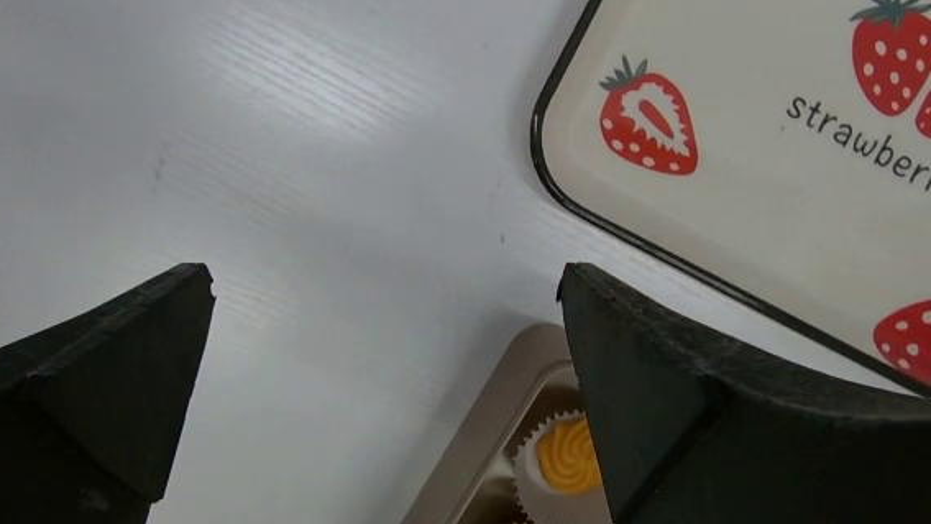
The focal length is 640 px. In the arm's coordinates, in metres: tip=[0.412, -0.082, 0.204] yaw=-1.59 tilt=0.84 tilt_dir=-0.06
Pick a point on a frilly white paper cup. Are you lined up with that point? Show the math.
Frilly white paper cup: at (572, 518)
Going straight down, the gripper lands at: (381, 220)
Offset right in the image ≈ 0.098 m
Offset up in the image ≈ -0.156 m
Image right, in the arm's axes = (cos(yaw), sin(yaw)) = (cos(-1.59), sin(-1.59)) = (-0.019, -1.000)
Image up, in the arm's axes = (-sin(yaw), cos(yaw)) = (1.000, -0.019)
Move = offset right × image right + offset up × image up = 0.098 × (-0.019, -1.000) + (-0.156) × (1.000, -0.019) = (-0.158, -0.095) m
New position = tip + move = (0.412, -0.082) + (-0.158, -0.095) = (0.254, -0.177) m
Length of the move = √((-0.158)² + (-0.095)²) = 0.184 m
Lined up (within 0.02 m)? 0.184 ≥ 0.02, so no
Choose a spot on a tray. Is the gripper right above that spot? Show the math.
Tray: at (731, 115)
Going straight down, the gripper lands at: (381, 220)
Offset right in the image ≈ 0.183 m
Offset up in the image ≈ 0.054 m
Image right, in the arm's axes = (cos(yaw), sin(yaw)) = (cos(-1.59), sin(-1.59)) = (-0.019, -1.000)
Image up, in the arm's axes = (-sin(yaw), cos(yaw)) = (1.000, -0.019)
Move = offset right × image right + offset up × image up = 0.183 × (-0.019, -1.000) + 0.054 × (1.000, -0.019) = (0.051, -0.184) m
New position = tip + move = (0.412, -0.082) + (0.051, -0.184) = (0.463, -0.266) m
Length of the move = √(0.051² + (-0.184)²) = 0.191 m
Lined up (within 0.02 m)? 0.191 ≥ 0.02, so no
